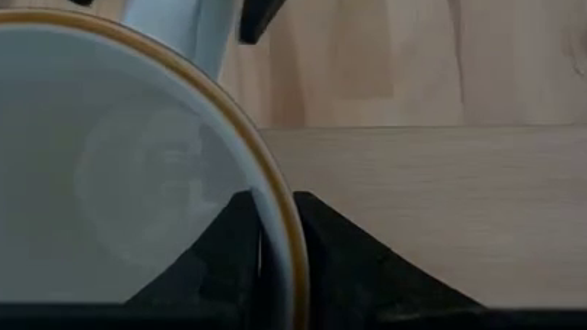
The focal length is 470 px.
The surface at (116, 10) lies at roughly 14 inches from the camera.
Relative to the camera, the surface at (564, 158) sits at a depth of 8 inches.
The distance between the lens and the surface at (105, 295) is 5 inches.
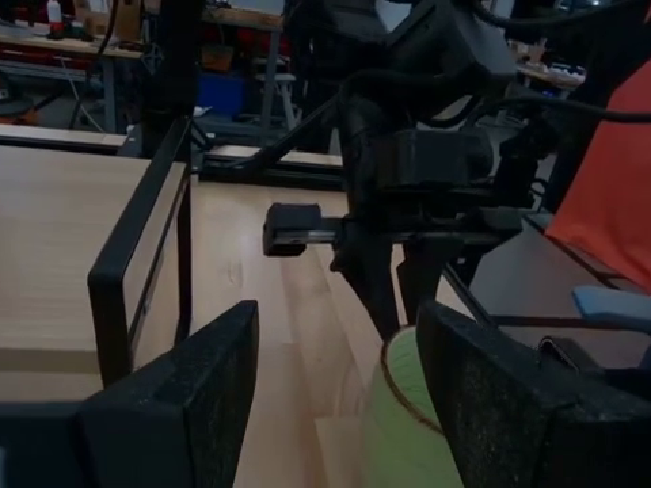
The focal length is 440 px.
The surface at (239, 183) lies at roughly 27 inches from the camera.
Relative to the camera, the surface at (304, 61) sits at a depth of 14 inches.
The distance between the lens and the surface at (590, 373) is 13 inches.
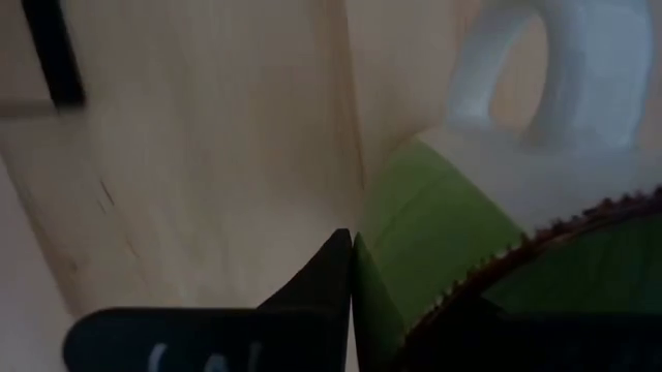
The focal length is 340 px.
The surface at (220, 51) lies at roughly 5 inches from the camera.
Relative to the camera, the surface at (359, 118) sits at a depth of 6 inches.
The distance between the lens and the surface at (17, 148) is 5 inches.
